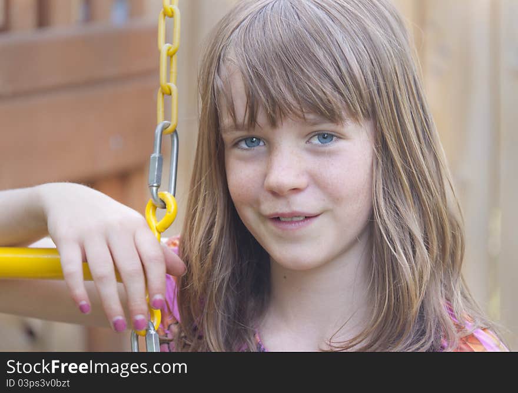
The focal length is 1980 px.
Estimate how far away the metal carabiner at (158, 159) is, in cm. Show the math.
Edges: (165, 120), (160, 208)
True size ≈ 6.4 cm
Apparent size = √((165 - 160)² + (208 - 120)²) = 88 px
Distance = focal length · true size / apparent size = 1980 · 6.4 / 88 = 144.0 cm
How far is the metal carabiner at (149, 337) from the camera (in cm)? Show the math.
Edges: (150, 321), (150, 352)
True size ≈ 2.1 cm
Apparent size = 352 - 321 = 31 px
Distance = focal length · true size / apparent size = 1980 · 2.1 / 31 = 134.1 cm
